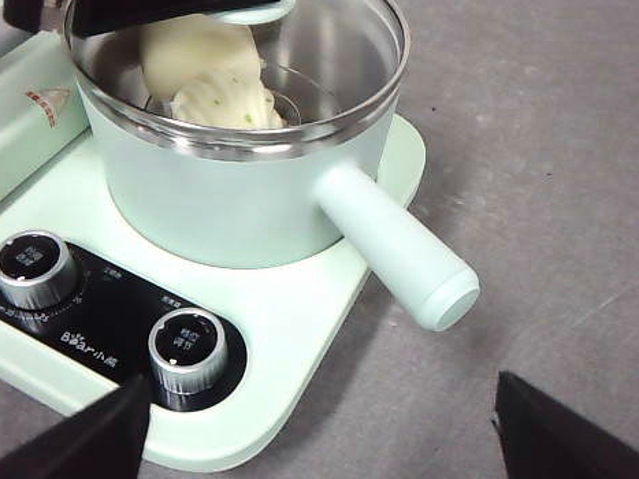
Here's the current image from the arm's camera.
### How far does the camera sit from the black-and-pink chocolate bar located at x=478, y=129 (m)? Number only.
Not in this picture.

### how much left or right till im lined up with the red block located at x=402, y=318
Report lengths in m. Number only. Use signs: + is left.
No red block visible.

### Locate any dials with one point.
x=190, y=352

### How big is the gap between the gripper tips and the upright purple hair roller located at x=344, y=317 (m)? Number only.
Not in the image.

